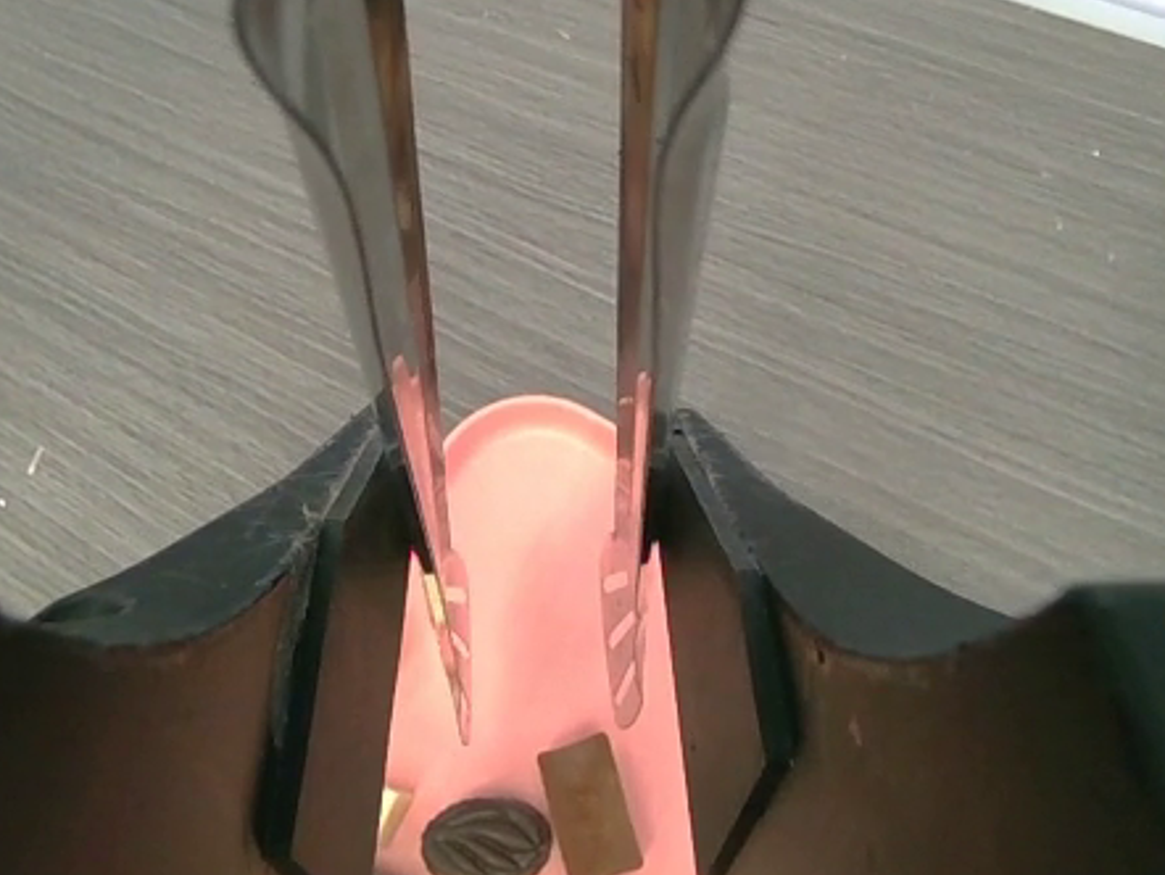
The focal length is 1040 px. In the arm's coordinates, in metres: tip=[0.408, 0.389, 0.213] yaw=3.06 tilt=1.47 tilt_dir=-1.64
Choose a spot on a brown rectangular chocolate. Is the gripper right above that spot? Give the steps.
Brown rectangular chocolate: pixel (578, 773)
Spot straight below the gripper: (603, 725)
Offset right in the image ≈ -0.007 m
Offset up in the image ≈ -0.015 m
Image right, in the arm's axes = (cos(yaw), sin(yaw)) = (cos(3.06), sin(3.06)) = (-0.997, 0.082)
Image up, in the arm's axes = (-sin(yaw), cos(yaw)) = (-0.082, -0.997)
Move = offset right × image right + offset up × image up = -0.007 × (-0.997, 0.082) + (-0.015) × (-0.082, -0.997) = (0.008, 0.014) m
Target = tip + move = (0.408, 0.389) + (0.008, 0.014) = (0.416, 0.403) m
Length of the move = √(0.008² + 0.014²) = 0.016 m
Lined up (within 0.02 m)? 0.016 < 0.02, so yes
